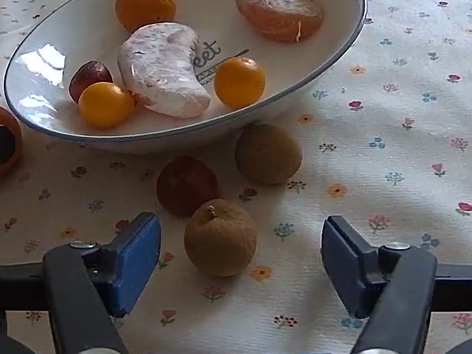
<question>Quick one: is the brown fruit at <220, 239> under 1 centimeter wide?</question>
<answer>no</answer>
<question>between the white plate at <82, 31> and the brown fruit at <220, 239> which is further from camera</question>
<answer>the white plate</answer>
